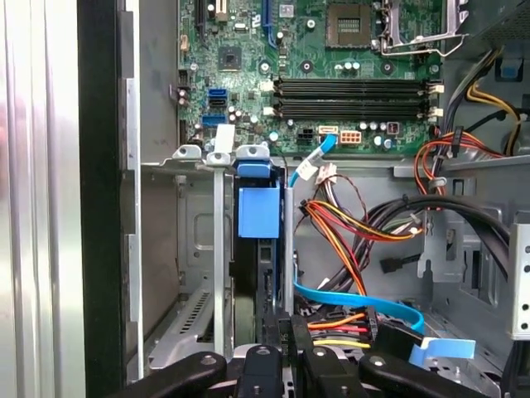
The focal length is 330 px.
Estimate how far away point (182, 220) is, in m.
0.327
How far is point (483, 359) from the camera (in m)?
0.229
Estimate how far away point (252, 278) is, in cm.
17.7
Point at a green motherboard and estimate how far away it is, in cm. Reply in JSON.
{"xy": [315, 45], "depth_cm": 30.4}
